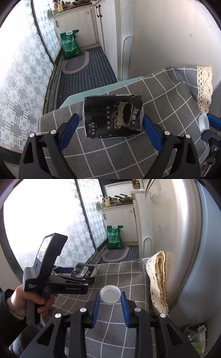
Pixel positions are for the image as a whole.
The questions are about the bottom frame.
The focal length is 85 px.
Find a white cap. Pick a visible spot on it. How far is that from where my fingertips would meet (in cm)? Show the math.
Where the fingertips would meet: at (110, 295), depth ≈ 12.9 cm
White cap: at (110, 294), depth ≈ 12.2 cm
Ahead = object depth - fingertip depth = 12.2 - 12.9 = -0.7 cm
Right of the fingertips ≈ -0.1 cm
Down from the fingertips ≈ -0.2 cm
Distance = √(ahead² + right² + down²) = √((-0.7)² + (-0.1)² + (-0.2)²) = 0.7 cm
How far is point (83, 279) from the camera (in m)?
0.177
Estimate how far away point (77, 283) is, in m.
0.143
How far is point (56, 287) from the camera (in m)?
0.112
